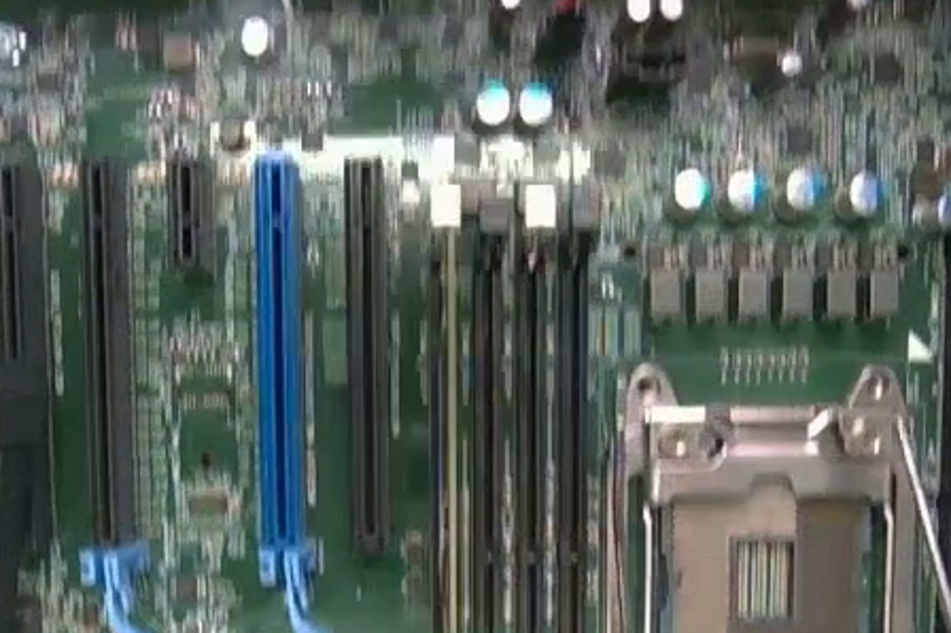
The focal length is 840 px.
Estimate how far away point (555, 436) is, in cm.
20.0
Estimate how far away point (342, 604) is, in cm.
20.4
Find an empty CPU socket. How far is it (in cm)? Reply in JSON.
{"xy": [761, 549], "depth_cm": 20.2}
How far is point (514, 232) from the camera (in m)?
0.196
